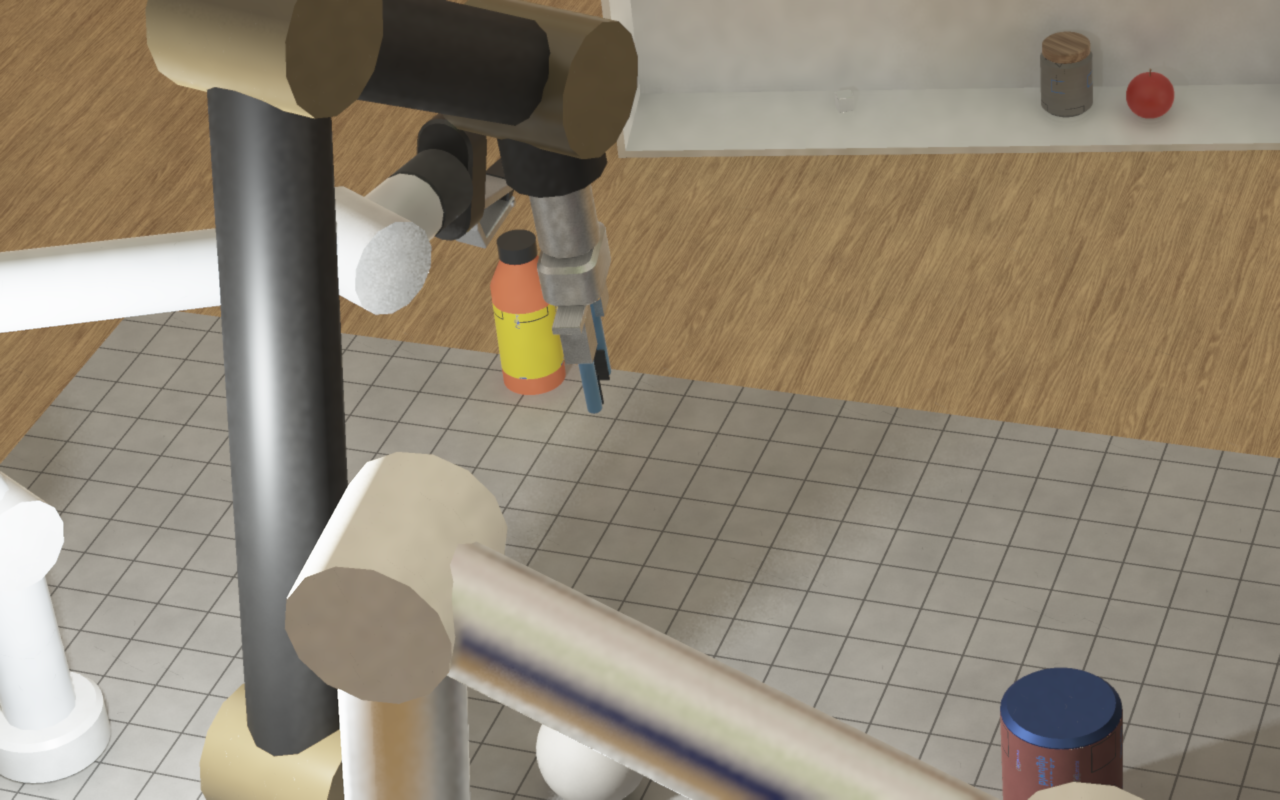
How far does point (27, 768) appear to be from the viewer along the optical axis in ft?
6.812

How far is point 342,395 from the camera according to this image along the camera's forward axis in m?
1.795

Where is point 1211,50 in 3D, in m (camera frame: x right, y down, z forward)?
(0.747, -0.457, 4.075)

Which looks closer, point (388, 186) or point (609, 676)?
point (609, 676)

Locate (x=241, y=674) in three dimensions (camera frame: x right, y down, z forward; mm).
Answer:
(-277, 191, 2163)

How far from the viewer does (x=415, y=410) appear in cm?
240.5

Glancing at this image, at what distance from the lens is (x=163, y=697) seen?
215.0 cm

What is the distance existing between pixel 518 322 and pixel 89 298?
1.709ft

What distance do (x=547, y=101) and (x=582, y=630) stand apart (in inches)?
17.63

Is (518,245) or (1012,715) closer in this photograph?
(1012,715)

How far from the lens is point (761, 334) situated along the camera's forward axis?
3742mm

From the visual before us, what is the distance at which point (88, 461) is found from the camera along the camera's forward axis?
2.389 metres

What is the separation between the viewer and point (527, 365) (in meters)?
2.391

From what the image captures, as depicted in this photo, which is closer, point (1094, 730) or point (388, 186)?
point (1094, 730)

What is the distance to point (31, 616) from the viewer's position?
2.031 meters

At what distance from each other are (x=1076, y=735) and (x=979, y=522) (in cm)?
37.4

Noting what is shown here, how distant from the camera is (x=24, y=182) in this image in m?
4.201

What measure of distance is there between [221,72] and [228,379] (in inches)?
7.68

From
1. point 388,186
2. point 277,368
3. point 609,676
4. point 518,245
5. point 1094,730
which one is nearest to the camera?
point 609,676

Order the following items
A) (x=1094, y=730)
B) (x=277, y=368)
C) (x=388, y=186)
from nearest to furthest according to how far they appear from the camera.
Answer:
(x=277, y=368) → (x=1094, y=730) → (x=388, y=186)

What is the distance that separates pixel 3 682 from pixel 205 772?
231 millimetres

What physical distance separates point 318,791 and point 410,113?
2487 mm

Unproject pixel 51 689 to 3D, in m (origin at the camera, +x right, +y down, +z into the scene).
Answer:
(-0.391, 0.192, 2.068)
